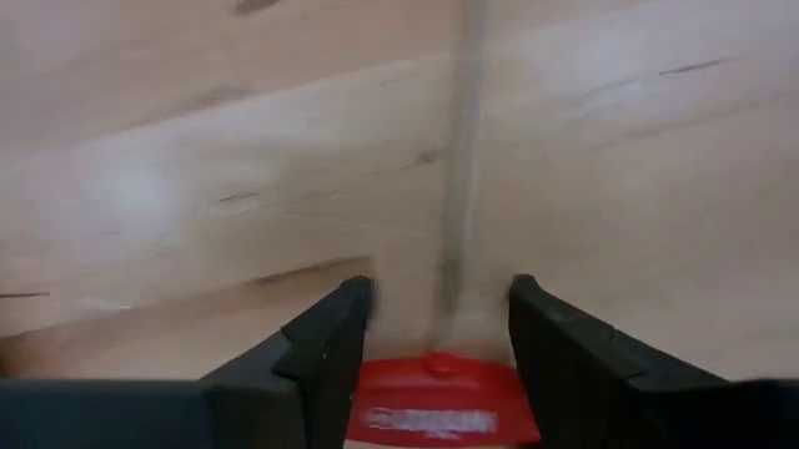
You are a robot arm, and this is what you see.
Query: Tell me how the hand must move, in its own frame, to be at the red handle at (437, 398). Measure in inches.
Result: Move 0.0 inches left, 0.9 inches down and 0.5 inches back.
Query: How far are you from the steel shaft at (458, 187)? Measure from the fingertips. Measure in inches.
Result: Looks like 1.3 inches.
